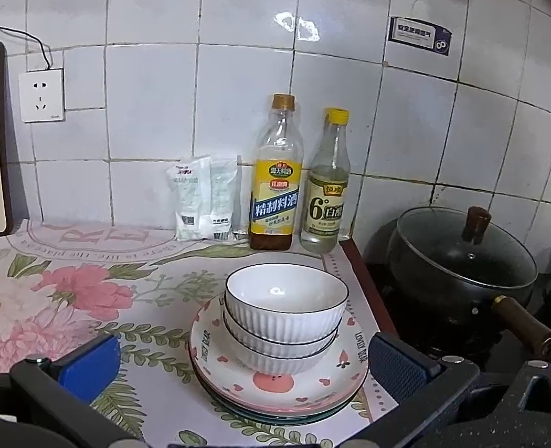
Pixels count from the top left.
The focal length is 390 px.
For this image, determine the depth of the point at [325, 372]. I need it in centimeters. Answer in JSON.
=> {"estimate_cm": 41.3}
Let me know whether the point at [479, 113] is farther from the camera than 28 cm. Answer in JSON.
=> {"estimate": true}
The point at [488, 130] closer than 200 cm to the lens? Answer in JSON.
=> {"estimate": true}
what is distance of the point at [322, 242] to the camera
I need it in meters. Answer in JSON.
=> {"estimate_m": 0.687}
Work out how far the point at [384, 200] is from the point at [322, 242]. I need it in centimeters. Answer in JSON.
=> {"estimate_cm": 15.8}
